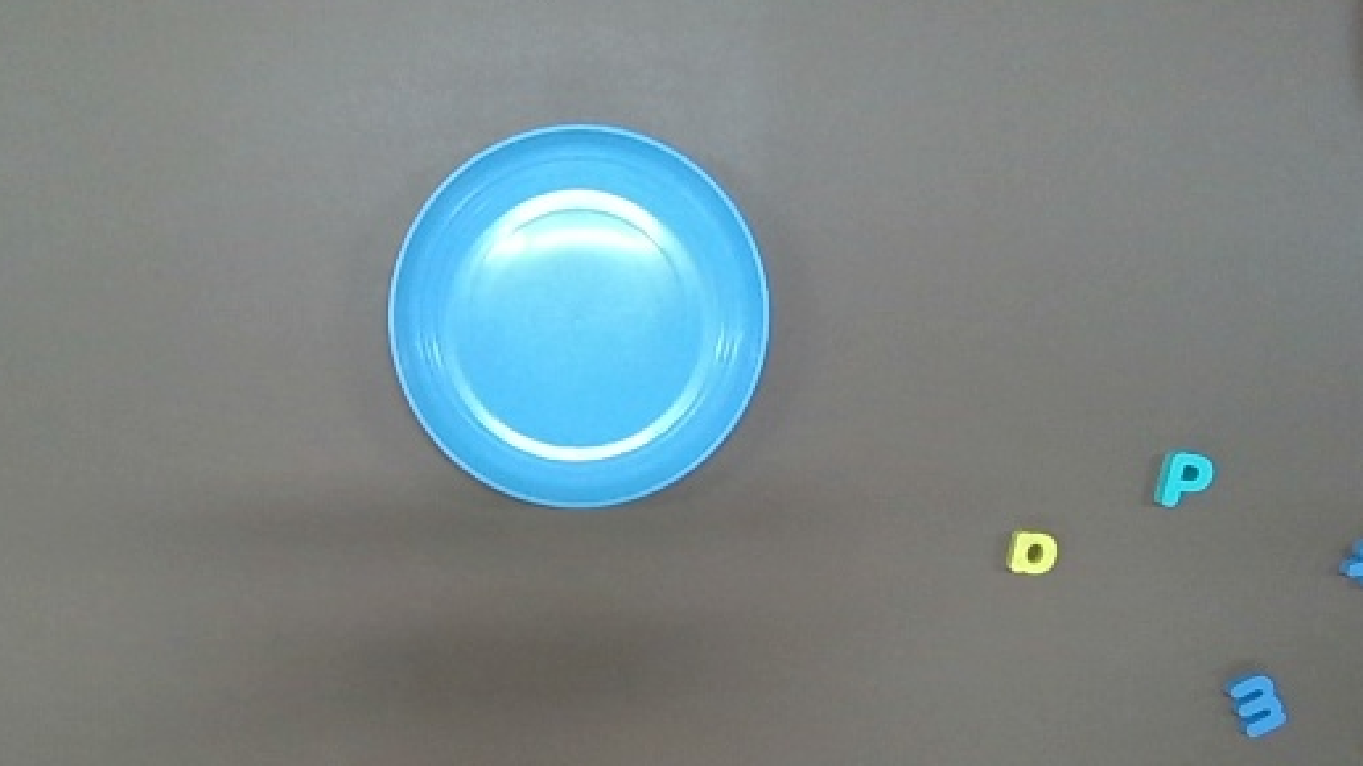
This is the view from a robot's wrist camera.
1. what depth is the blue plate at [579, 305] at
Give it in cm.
54.9
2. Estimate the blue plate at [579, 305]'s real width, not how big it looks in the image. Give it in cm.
19.7
